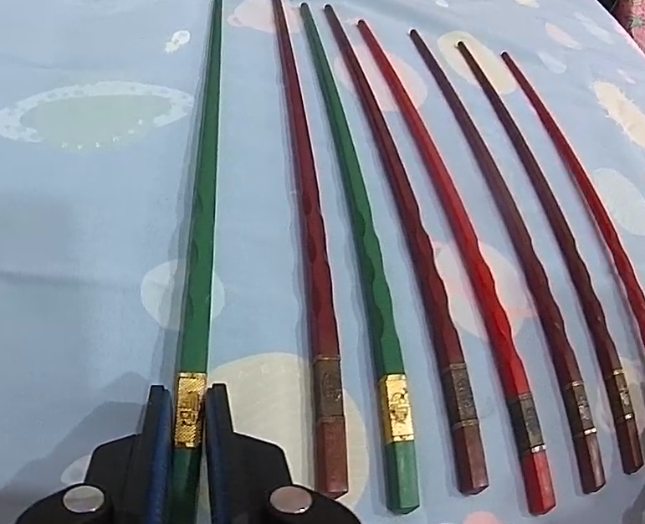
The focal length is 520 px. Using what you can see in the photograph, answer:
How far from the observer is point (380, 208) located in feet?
0.618

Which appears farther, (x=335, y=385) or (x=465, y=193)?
(x=465, y=193)

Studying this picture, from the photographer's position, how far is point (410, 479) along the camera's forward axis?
0.444 feet

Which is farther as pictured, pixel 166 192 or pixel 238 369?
pixel 166 192

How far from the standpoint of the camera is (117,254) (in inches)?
5.71

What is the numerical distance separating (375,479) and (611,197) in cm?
21.0

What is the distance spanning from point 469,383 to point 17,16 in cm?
24.7

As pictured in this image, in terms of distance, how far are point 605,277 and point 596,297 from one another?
21 millimetres

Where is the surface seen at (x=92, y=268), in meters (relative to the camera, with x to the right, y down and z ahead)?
(-0.067, 0.002, 0.140)

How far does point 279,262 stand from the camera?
0.162 m

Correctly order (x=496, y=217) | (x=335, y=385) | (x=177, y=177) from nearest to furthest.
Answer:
(x=335, y=385) < (x=177, y=177) < (x=496, y=217)

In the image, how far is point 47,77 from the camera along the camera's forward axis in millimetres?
176

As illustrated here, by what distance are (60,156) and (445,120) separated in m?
0.169

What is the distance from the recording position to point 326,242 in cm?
17.2

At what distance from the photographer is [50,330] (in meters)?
0.126

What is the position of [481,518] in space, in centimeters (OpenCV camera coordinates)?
(5.2, 7.5, 13.7)

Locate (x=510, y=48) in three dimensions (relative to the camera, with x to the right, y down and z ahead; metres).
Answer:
(0.132, -0.137, 0.307)

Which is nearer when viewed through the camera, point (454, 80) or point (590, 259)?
point (590, 259)

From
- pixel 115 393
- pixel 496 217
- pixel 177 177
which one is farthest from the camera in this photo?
pixel 496 217

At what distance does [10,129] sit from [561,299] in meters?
0.223

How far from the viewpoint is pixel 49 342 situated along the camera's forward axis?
0.407 ft

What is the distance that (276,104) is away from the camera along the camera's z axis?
20.3 cm

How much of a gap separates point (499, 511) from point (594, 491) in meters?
0.046
